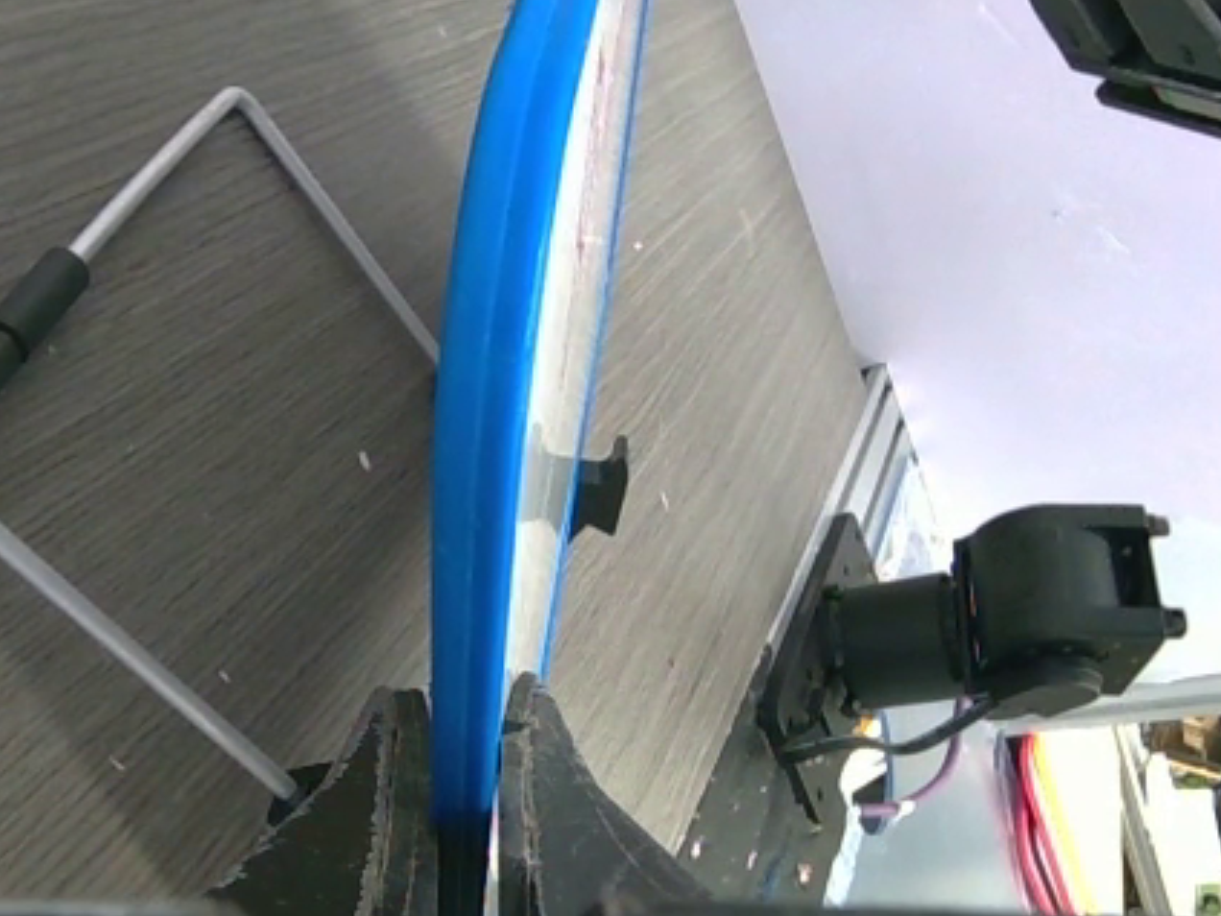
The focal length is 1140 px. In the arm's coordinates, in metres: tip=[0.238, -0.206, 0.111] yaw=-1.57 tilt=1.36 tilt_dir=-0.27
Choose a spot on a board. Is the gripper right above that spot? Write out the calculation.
Board: pixel (548, 154)
Going straight down, the gripper lands at: (35, 792)
Error right in the image: about -0.051 m (as if seen from straight overhead; perspective puts the point's pixel right of the landing spot)
Error up in the image: about 0.030 m
Image right, in the arm's axes = (cos(yaw), sin(yaw)) = (cos(-1.57), sin(-1.57)) = (0.001, -1.000)
Image up, in the arm's axes = (-sin(yaw), cos(yaw)) = (1.000, 0.001)
Move = error right * image right + error up * image up = -0.051 * (0.001, -1.000) + 0.030 * (1.000, 0.001) = (0.030, 0.051) m
New position = tip + move = (0.238, -0.206) + (0.030, 0.051) = (0.268, -0.155) m
Length of the move = sqrt(0.030^2 + 0.051^2) = 0.059 m
Lined up (within 0.02 m)? 0.059 >= 0.02, so no
